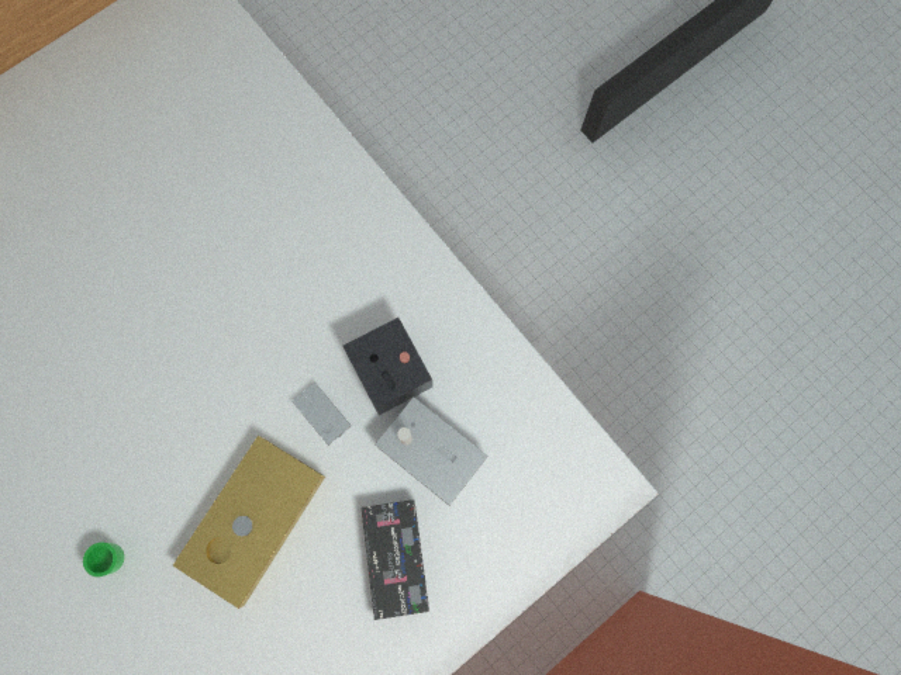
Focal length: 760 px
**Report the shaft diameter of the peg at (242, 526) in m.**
0.026

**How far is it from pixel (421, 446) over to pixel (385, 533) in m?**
0.125

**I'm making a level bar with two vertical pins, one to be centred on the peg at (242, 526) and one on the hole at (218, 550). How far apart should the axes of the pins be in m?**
0.044

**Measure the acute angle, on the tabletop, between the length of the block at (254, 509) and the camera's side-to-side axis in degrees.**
59

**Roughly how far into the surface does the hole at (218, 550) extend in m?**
0.014

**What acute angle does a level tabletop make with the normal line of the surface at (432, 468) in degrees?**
90

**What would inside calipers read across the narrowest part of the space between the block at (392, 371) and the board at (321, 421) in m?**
0.041

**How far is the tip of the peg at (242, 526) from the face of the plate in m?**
0.008

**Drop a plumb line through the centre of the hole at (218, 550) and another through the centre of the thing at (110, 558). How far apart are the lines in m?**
0.156

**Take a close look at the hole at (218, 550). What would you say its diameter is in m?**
0.034

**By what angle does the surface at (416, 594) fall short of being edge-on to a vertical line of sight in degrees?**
90

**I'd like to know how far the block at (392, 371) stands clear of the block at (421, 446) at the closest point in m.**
0.006

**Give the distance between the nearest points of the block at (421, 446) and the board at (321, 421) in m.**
0.047

